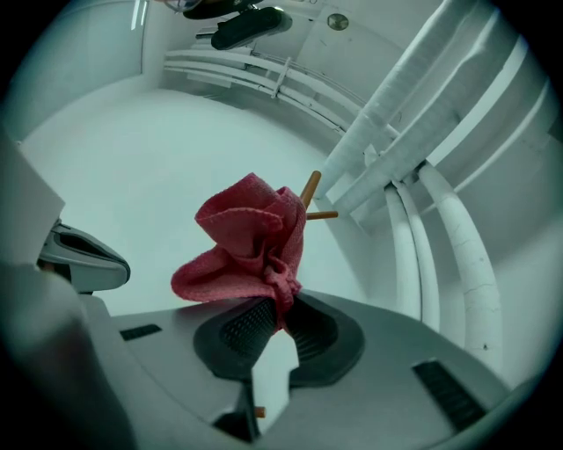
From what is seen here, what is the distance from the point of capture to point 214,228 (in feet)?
0.302

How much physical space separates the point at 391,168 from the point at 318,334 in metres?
0.635

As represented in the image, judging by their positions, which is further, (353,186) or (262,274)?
(353,186)

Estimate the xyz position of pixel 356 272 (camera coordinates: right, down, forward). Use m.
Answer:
(0.378, 0.264, 0.599)

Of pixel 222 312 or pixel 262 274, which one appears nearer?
pixel 222 312

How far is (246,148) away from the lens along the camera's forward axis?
0.712 meters

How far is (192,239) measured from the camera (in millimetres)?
378

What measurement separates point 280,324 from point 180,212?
48.1 centimetres

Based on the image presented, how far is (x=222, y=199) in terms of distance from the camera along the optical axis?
9.5cm

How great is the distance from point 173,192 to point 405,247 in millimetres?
826

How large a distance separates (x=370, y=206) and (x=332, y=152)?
37.9 centimetres

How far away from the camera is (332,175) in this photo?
0.597 meters

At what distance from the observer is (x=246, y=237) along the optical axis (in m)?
0.098

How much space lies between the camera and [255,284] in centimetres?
9.6

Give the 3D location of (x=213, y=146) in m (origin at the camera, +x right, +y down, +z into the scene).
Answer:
(-0.374, -0.406, 0.614)

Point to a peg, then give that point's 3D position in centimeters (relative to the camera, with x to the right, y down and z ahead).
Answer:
(310, 187), at (7.5, -9.1, 35.0)

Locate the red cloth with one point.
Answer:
(251, 246)

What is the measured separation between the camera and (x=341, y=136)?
96.4cm

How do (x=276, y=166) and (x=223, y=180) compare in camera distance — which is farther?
(x=276, y=166)
